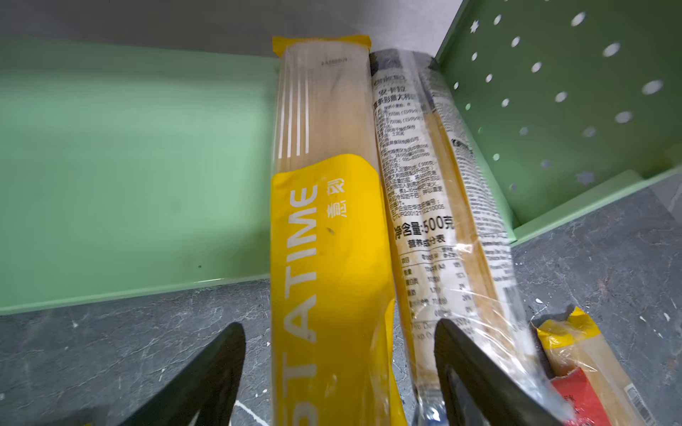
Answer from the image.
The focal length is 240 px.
<question>How far away does the spot at pixel (528, 217) sit from the point where this was shot?</question>
<answer>188 millimetres</answer>
<question>If you stretched a string from the spot at pixel (402, 72) straight to the spot at pixel (621, 279), how long would it be?</question>
<answer>440 millimetres</answer>
<question>The spot at pixel (243, 144) or the spot at pixel (440, 267), farther from camera?</question>
<answer>The spot at pixel (243, 144)</answer>
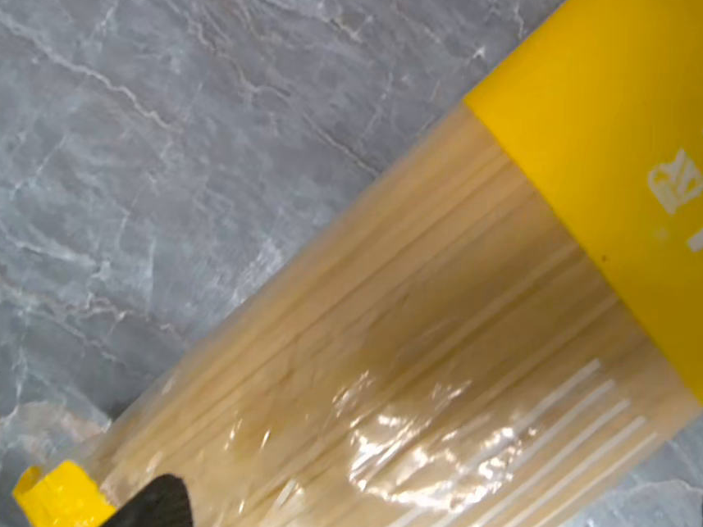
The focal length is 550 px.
<question>How far away does the spot at pixel (300, 452) sit from the point where this was shot?</question>
<answer>123 millimetres</answer>
<question>If you stretched a string from the spot at pixel (134, 243) straight to the spot at pixel (300, 452), how long would it be?</question>
<answer>67 millimetres</answer>
<question>The spot at pixel (490, 44) or the spot at pixel (134, 243), farther from camera?</question>
<answer>The spot at pixel (134, 243)</answer>
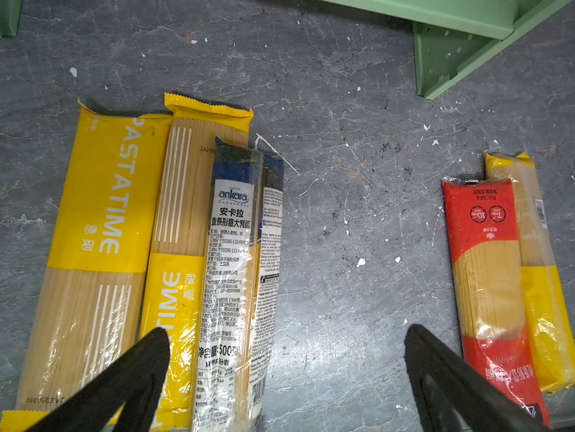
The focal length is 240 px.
<question>How far away does the spot at pixel (246, 398) sit from the point where this was shot?</question>
<answer>228 millimetres</answer>
<question>If you stretched a string from the spot at pixel (246, 398) straight to the spot at pixel (535, 373), how long would it be?</question>
<answer>350 millimetres</answer>
<question>The spot at pixel (535, 373) or the spot at pixel (185, 151), farther from camera?</question>
<answer>The spot at pixel (535, 373)</answer>
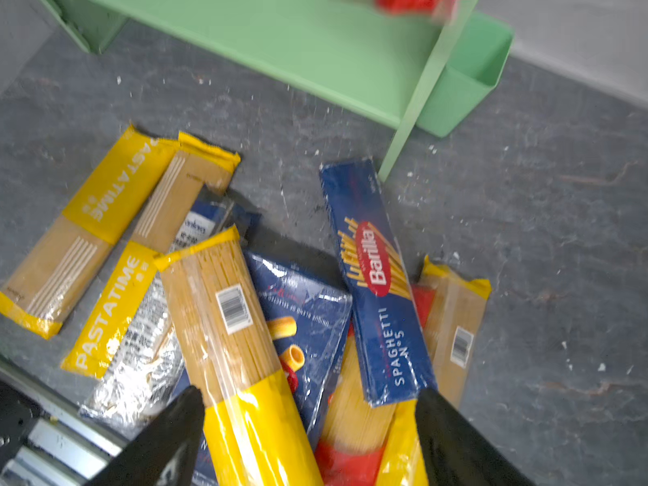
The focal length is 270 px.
<question>How far away does the spot at pixel (504, 209) sit from the point where this was shot?</question>
<answer>390 millimetres</answer>
<question>If you stretched a string from the spot at pixel (142, 265) straight to the spot at pixel (188, 144), how long would it be?</question>
<answer>167 millimetres</answer>
<question>The spot at pixel (188, 144) or the spot at pixel (125, 310), farther from camera?</question>
<answer>The spot at pixel (188, 144)</answer>
